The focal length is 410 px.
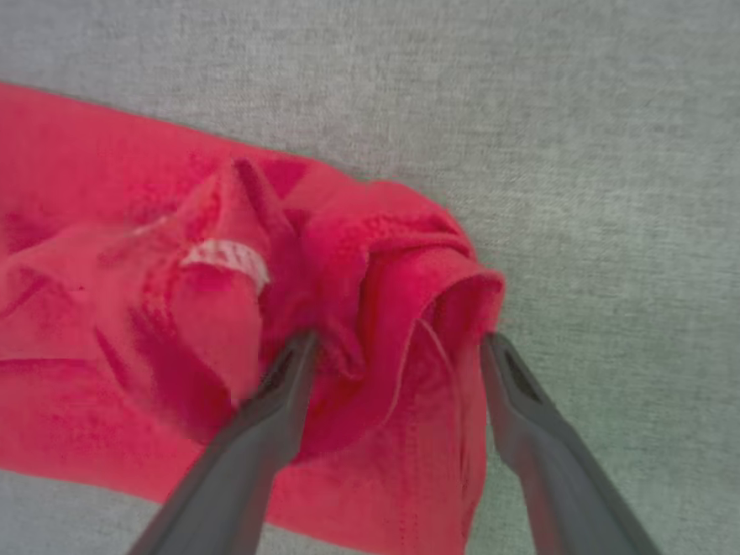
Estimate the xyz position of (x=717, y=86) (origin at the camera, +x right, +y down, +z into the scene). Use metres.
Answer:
(0.094, -0.052, 0.108)

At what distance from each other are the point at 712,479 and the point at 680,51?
0.393 feet

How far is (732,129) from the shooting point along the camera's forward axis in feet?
0.350

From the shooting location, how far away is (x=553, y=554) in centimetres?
6.1

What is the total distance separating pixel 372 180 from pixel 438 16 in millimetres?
54

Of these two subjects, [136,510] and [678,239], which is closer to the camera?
[678,239]

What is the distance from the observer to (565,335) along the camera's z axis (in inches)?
4.50

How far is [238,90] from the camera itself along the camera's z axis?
0.442 feet

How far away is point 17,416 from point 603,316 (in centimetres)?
20.1

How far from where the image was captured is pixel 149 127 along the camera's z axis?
138 mm

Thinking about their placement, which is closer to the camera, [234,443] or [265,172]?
[234,443]

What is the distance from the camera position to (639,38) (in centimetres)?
11.2

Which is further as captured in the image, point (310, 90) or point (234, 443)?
point (310, 90)

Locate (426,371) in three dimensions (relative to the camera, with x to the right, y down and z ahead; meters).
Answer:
(0.016, 0.026, 0.115)

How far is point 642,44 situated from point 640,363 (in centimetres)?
8.8

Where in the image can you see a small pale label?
(224, 258)

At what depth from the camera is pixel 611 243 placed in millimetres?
112

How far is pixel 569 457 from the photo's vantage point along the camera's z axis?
0.068 m
